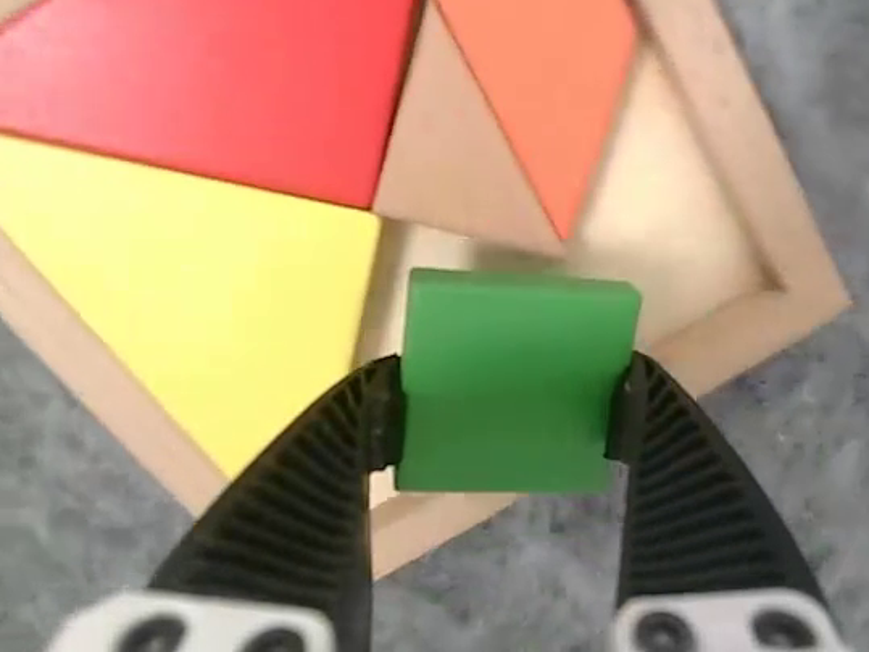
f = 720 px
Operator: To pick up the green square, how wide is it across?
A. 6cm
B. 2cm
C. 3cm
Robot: C. 3cm
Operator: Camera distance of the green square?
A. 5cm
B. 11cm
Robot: B. 11cm
